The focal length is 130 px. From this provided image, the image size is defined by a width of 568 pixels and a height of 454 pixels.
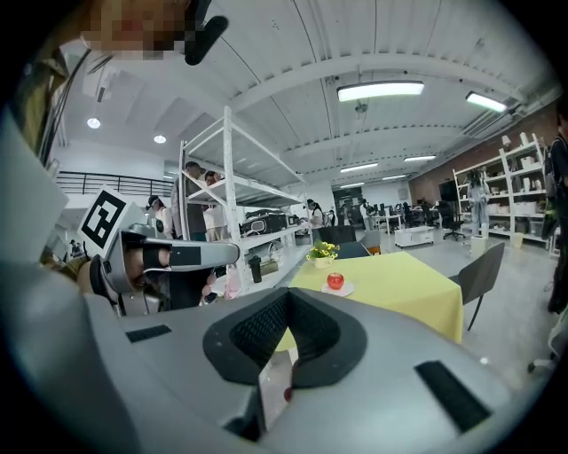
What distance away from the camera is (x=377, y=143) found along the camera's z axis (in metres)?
2.98

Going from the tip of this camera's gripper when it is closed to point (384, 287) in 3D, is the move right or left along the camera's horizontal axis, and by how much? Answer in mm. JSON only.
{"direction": "right", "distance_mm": 458}

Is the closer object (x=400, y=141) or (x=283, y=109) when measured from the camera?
(x=283, y=109)

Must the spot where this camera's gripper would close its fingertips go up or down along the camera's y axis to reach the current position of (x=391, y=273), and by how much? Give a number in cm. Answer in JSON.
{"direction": "down", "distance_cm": 21.3}

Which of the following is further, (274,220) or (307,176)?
(307,176)

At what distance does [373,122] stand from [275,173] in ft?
8.16

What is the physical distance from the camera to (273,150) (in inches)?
112.20

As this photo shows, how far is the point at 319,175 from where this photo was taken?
16.285 ft

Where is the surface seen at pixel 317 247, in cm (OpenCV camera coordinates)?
(21.6, 15.6, 90.2)

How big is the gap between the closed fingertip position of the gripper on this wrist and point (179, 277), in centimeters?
12.7

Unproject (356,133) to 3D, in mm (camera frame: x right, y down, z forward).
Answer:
(1675, -2180, 2629)

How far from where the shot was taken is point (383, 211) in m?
4.50

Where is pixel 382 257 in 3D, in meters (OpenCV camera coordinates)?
(0.706, 0.239, 0.854)

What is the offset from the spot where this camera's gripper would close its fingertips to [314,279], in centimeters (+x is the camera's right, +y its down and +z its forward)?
(17.8, 27.3, 65.3)

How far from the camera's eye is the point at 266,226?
4.280 feet

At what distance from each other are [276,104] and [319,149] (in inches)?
65.53

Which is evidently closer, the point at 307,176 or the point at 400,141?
the point at 400,141

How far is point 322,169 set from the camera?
4919 millimetres

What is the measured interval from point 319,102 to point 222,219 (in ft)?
8.37

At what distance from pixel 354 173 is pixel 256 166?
15.046 ft

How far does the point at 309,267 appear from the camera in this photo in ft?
3.18

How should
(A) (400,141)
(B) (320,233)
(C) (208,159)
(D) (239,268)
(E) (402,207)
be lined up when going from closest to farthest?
(D) (239,268), (C) (208,159), (B) (320,233), (A) (400,141), (E) (402,207)

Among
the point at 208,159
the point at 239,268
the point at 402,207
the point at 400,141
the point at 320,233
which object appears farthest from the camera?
the point at 402,207

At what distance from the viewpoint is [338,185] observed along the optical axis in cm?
507.3

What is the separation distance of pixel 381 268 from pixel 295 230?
1163mm

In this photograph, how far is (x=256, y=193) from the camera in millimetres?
1311

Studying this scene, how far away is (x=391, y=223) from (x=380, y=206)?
840 millimetres
